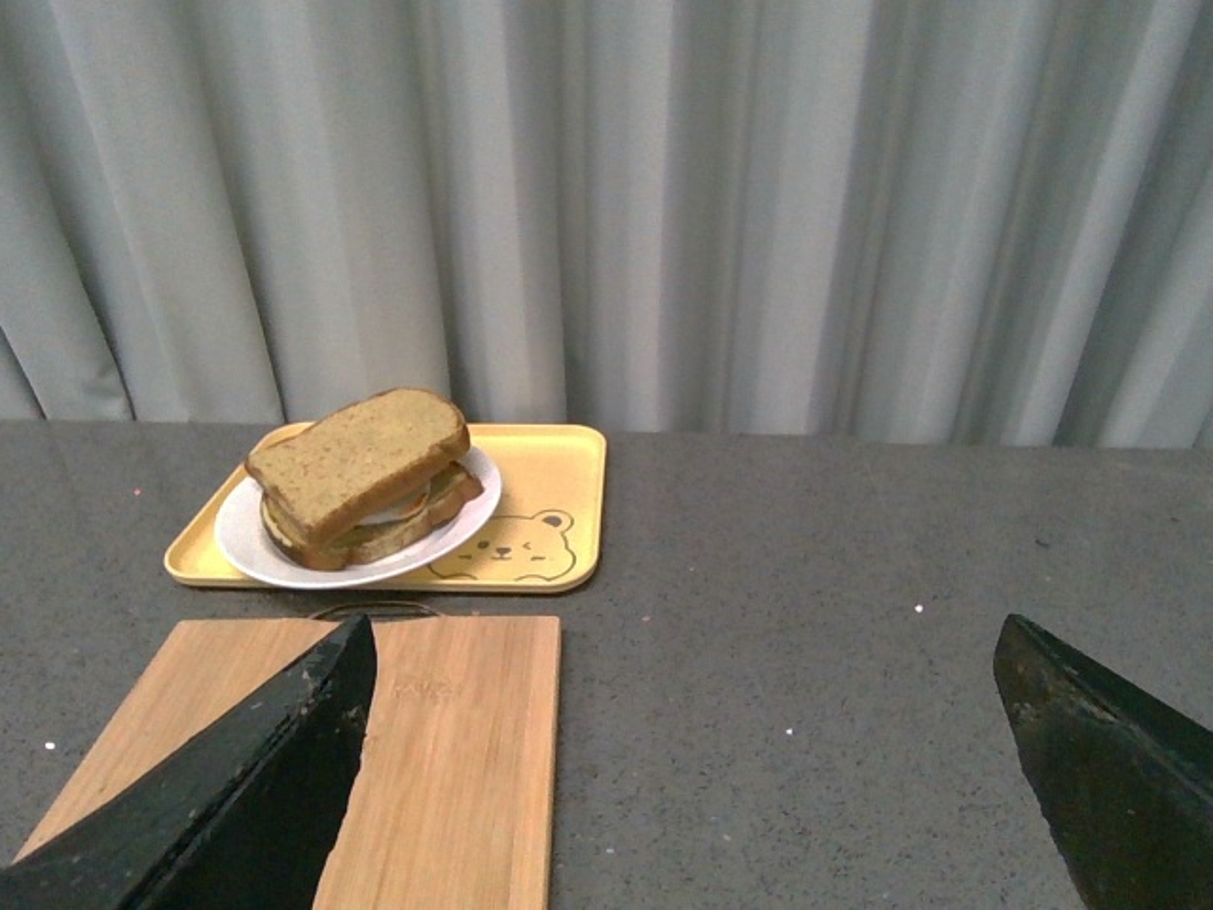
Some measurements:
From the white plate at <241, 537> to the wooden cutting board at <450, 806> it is 28.0 cm.
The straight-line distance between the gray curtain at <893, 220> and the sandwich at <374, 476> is 48.4 cm.
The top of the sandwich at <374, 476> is 9.9 cm above the table.
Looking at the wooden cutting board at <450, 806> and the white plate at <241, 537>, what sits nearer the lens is the wooden cutting board.
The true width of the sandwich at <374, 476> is 15.0 cm.
